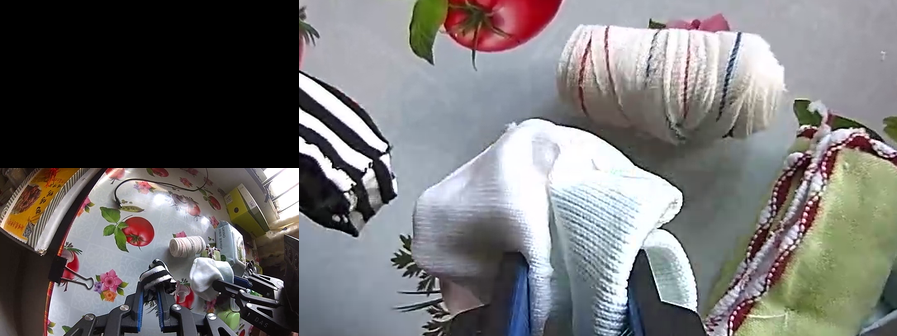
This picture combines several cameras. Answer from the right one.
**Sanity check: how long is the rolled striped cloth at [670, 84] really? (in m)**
0.082 m.

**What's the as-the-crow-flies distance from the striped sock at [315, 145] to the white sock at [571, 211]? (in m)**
0.086 m.

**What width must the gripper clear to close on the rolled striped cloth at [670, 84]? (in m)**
0.041 m.

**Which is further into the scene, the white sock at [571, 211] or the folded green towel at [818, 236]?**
The folded green towel.

